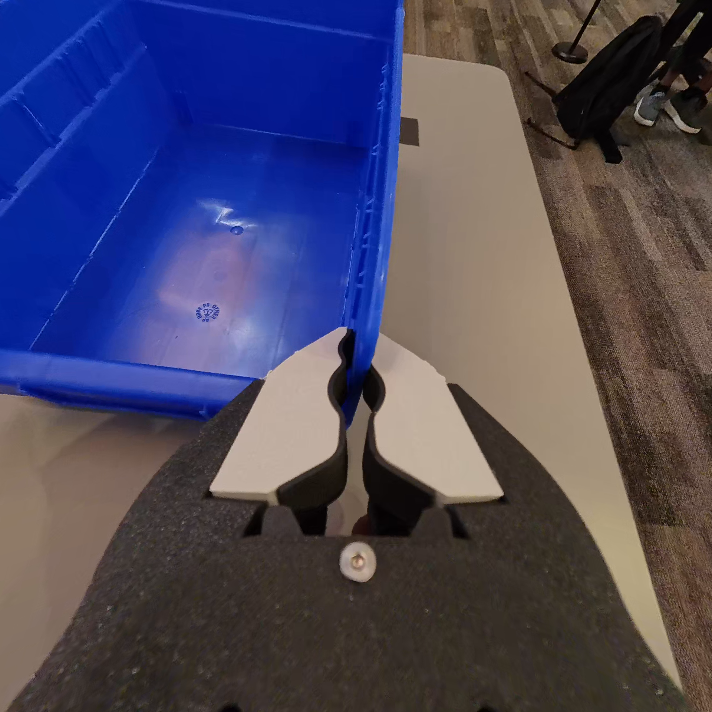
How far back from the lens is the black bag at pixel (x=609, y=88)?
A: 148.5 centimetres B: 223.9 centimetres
A
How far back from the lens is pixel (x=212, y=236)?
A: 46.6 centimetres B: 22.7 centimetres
B
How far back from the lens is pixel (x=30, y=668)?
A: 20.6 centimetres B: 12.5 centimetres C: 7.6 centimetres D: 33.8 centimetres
B
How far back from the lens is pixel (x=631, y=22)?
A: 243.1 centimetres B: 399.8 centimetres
A
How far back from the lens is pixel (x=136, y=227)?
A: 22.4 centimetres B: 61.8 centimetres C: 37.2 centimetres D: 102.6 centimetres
A
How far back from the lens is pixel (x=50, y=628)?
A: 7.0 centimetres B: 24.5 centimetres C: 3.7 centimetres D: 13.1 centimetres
D
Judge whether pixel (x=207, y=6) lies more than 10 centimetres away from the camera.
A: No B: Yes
B
